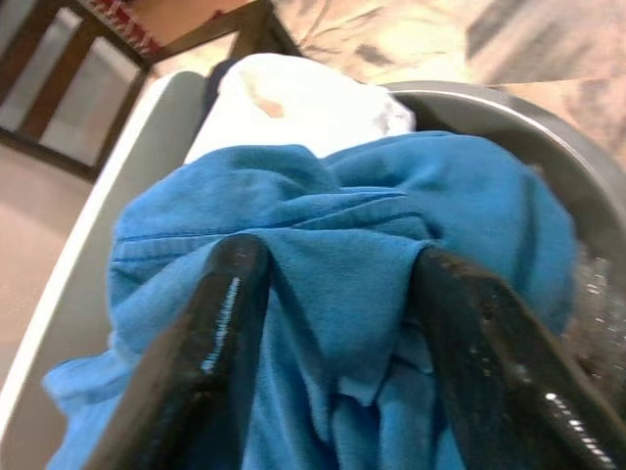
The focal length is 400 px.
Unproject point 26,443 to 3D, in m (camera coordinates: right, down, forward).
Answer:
(-0.203, 0.146, 0.275)

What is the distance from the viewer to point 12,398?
0.278 metres

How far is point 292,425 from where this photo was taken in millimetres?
104

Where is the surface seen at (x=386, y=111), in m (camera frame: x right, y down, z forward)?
(0.044, -0.079, 0.253)

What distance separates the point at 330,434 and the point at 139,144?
32.7 cm

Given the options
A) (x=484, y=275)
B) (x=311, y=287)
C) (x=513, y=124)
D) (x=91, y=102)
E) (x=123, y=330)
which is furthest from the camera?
(x=91, y=102)

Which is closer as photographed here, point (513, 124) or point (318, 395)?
point (318, 395)

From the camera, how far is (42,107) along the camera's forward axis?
0.791 meters

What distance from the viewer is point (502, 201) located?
0.412 feet

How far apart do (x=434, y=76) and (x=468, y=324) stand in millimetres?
1081

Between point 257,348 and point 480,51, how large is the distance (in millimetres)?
1110

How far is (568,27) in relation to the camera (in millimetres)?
904

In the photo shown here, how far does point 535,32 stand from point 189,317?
3.742ft

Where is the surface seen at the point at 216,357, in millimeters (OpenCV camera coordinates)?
(-15, 19, 59)

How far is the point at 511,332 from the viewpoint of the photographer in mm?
62

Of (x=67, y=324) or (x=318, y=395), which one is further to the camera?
(x=67, y=324)

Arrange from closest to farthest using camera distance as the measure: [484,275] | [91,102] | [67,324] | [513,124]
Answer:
[484,275] < [513,124] < [67,324] < [91,102]

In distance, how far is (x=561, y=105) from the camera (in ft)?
2.745

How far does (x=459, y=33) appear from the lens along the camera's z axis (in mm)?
1045

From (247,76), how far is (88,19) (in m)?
0.805

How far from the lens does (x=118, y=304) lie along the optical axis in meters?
0.130

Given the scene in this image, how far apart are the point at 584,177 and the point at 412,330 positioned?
0.151 metres
